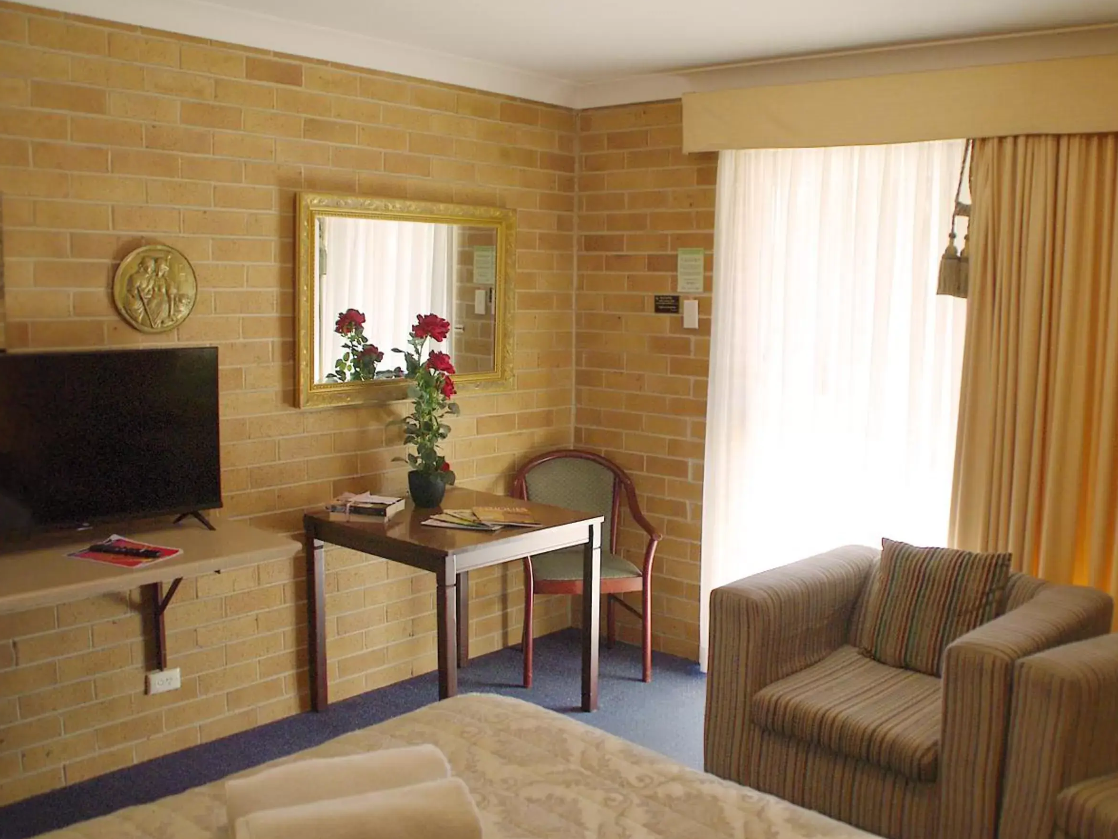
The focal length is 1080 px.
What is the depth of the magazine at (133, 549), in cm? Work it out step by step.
Edge pixels: (71, 556), (181, 552)
Actual size across the line of sight ≈ 31.8 cm
Size in pixels = √((181 - 71)² + (556 - 552)²) = 110 px
Distance = focal length · actual size / size in pixels = 1080 · 31.8 / 110 = 312.2 cm
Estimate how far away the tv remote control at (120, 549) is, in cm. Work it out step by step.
Edge pixels: (92, 545), (159, 555)
Actual size across the line of sight ≈ 19.5 cm
Size in pixels = √((159 - 92)² + (555 - 545)²) = 68 px
Distance = focal length · actual size / size in pixels = 1080 · 19.5 / 68 = 309.7 cm
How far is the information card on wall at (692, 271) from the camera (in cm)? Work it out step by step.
Edge pixels: (691, 248), (690, 294)
Actual size across the line of sight ≈ 19.6 cm
Size in pixels = √((691 - 690)² + (294 - 248)²) = 46 px
Distance = focal length · actual size / size in pixels = 1080 · 19.6 / 46 = 460.2 cm
